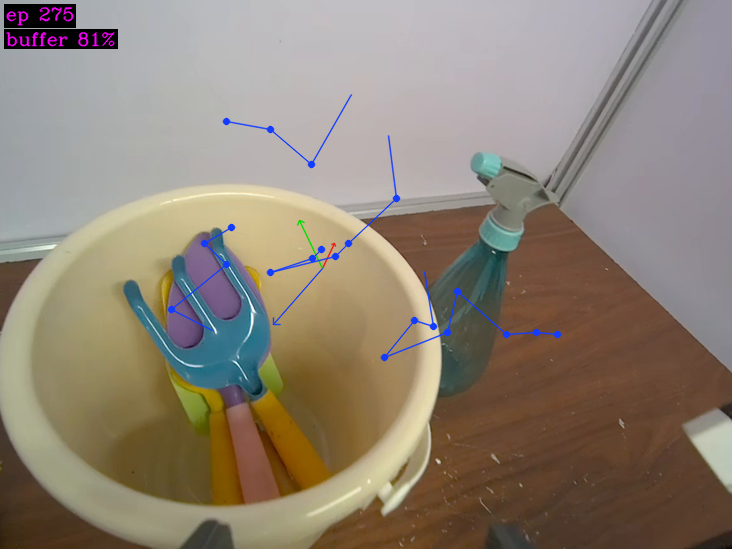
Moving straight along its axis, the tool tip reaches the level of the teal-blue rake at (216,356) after 0.173 m.
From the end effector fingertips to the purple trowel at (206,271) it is 0.228 m.
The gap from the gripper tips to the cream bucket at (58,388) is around 0.173 m.
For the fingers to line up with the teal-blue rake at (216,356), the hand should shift 0.091 m to the left.
